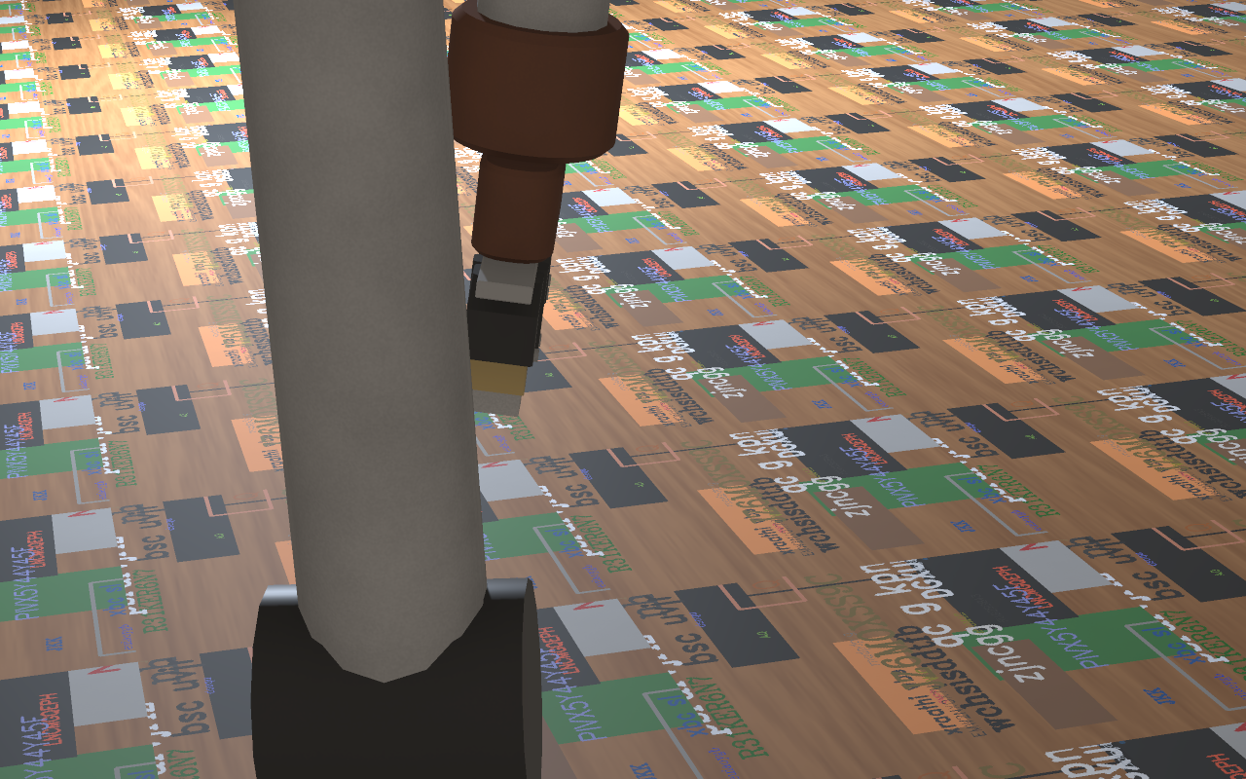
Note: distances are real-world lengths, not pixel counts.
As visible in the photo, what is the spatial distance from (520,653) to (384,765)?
4.0cm

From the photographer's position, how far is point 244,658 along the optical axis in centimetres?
99.5

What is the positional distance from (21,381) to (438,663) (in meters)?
0.859

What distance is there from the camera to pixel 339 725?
581mm

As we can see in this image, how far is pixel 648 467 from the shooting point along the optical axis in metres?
1.200

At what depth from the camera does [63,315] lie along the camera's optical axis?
5.005 feet

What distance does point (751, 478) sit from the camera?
1.178 meters

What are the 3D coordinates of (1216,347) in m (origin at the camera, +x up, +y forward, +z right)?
(0.023, 1.354, 0.317)

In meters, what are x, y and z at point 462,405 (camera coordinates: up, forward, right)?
(-0.004, 0.571, -0.036)

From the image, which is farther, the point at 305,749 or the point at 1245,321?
the point at 1245,321

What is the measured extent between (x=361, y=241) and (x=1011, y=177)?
1.289 meters

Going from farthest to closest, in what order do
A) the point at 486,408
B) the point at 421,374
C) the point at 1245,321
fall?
the point at 1245,321 → the point at 486,408 → the point at 421,374

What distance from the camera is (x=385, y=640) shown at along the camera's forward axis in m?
0.578

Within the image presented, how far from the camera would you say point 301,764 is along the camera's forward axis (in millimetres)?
584

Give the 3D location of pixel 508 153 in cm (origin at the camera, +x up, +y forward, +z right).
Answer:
(7.8, 83.8, -3.8)

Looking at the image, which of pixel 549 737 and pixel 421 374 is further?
pixel 549 737

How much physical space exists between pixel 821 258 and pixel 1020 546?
52.6 centimetres

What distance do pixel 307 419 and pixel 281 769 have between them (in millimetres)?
85

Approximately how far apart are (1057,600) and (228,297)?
690 millimetres

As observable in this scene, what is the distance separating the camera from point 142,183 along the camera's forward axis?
1.893 metres

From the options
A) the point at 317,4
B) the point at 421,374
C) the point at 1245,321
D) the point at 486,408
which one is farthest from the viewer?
the point at 1245,321

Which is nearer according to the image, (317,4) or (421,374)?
(317,4)

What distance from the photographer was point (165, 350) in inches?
56.66
